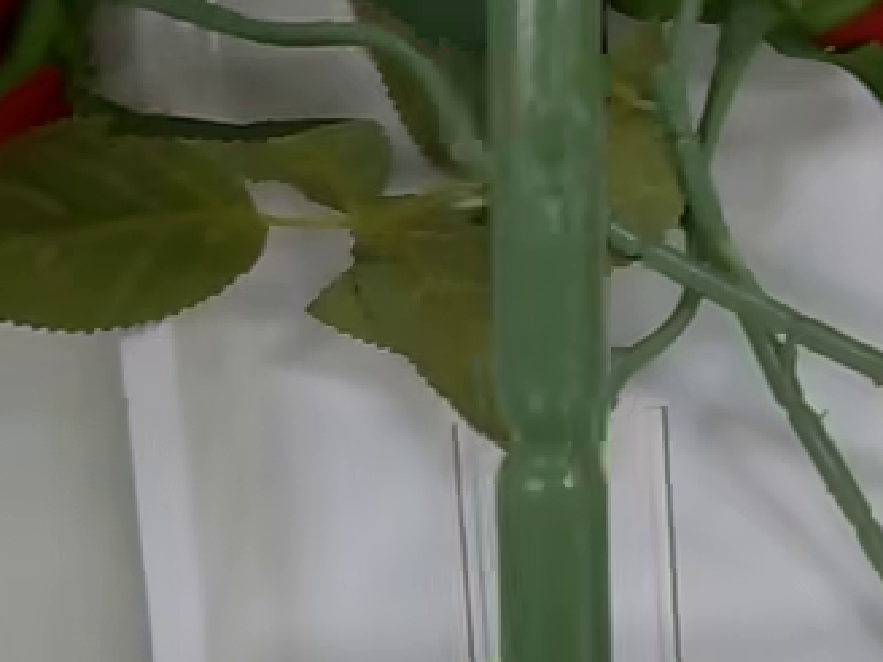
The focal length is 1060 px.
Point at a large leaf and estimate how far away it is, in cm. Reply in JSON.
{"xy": [63, 227], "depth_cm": 21.7}
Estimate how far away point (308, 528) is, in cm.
26.2
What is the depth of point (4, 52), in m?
0.186
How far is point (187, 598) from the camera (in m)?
0.232
